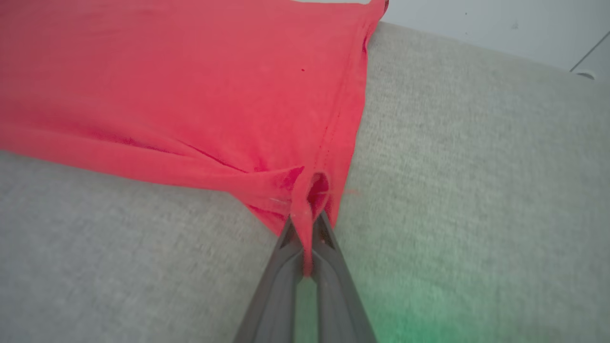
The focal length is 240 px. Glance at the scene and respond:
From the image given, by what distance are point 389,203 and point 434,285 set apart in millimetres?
37

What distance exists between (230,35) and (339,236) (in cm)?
15.5

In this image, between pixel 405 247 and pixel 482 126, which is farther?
pixel 482 126

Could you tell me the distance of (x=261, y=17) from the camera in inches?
7.04

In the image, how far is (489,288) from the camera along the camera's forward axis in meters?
0.096

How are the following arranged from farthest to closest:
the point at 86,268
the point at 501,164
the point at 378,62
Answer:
the point at 378,62 → the point at 501,164 → the point at 86,268

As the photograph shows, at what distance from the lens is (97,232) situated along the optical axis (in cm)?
9.7

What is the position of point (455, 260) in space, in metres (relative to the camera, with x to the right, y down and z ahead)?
(0.064, 0.038, 0.100)

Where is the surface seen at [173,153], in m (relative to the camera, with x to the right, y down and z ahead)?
(-0.063, -0.009, 0.113)

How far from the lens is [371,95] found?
0.144 m

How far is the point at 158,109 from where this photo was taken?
0.127 meters

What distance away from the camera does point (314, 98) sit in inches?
5.27

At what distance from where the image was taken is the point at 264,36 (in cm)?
16.5

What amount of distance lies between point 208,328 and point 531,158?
0.181 meters

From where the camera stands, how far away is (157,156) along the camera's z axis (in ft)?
0.356

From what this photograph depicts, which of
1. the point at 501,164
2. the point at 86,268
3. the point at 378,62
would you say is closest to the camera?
the point at 86,268

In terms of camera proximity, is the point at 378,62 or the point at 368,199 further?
the point at 378,62

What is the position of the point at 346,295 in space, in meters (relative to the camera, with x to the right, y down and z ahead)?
(0.011, 0.032, 0.061)

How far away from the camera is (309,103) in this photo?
0.132 meters

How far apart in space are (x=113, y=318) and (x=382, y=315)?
0.328 feet

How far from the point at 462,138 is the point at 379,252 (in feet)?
0.278

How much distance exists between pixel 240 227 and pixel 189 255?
0.022 meters

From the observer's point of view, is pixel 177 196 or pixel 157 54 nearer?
pixel 177 196
